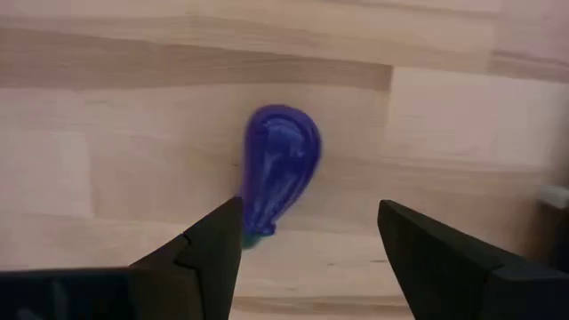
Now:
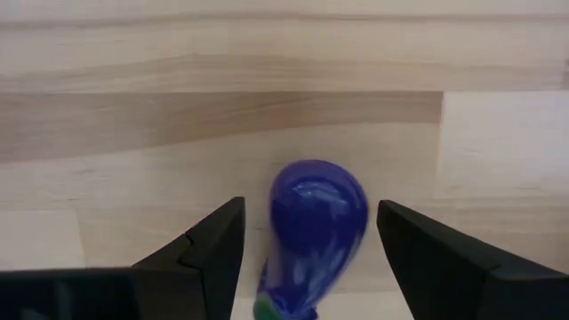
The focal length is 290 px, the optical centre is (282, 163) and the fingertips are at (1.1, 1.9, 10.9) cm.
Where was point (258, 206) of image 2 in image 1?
[234, 145]
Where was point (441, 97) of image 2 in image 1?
[391, 70]
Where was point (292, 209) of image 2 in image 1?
[262, 147]
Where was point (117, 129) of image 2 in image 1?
[128, 69]
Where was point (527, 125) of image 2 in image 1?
[460, 101]
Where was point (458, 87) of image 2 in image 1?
[405, 64]
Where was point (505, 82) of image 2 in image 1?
[443, 63]
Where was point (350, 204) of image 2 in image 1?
[307, 145]
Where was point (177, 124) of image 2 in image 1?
[177, 70]
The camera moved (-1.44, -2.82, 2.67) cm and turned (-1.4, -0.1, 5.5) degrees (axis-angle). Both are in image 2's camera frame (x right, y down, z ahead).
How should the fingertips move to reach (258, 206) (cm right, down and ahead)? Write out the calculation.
In image 1: (234, 145)
Lens distortion: small
With the camera's turn undone = (234, 145) rotated by (1.4, 0.1, -5.5) degrees = (233, 143)
Parallax in y = 143 - 206 = -63 px
Pixels from centre = 143 - 163 = -20 px
Depth = (focal length * move down - pixels from centre * move ahead) / parallax = (290 * (-2.82) - (-20) * 2.67) / (-63) = (-817.8 - (-53.4)) / (-63) = -764.4 / (-63) = 12.1 cm
Right of the camera = (x - centre x) * depth / focal length = (258 - 282) * 12.1 / 290 = -1.0 cm
Down from the camera = (y - centre y) * depth / focal length = (206 - 163) * 12.1 / 290 = 1.8 cm
Offset = (right, down, depth) - fingertips = (-1.0, 1.8, 12.1) - (1.1, 1.9, 10.9) = (-2.1, -0.1, 1.2) cm
Would the fingertips close on that exact spot? maybe
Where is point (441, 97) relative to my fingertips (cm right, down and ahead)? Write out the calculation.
In image 1: (391, 70)
Lens distortion: small
With the camera's turn undone = (391, 70) rotated by (1.4, 0.1, -5.5) degrees = (383, 52)
Parallax in x = 383 - 441 = -58 px
Pixels from centre = 383 - 282 = 101 px
Depth = (focal length * move right - pixels from centre * move ahead) / parallax = (290 * (-1.44) - 101 * 2.67) / (-58) = (-417.6 - 269.67) / (-58) = -687.27 / (-58) = 11.8 cm
Right of the camera = (x - centre x) * depth / focal length = (441 - 282) * 11.8 / 290 = 6.5 cm
Down from the camera = (y - centre y) * depth / focal length = (97 - 163) * 11.8 / 290 = -2.7 cm
Offset = (right, down, depth) - fingertips = (6.5, -2.7, 11.8) - (1.1, 1.9, 10.9) = (5.4, -4.6, 0.9) cm
Would the fingertips close on that exact spot? no
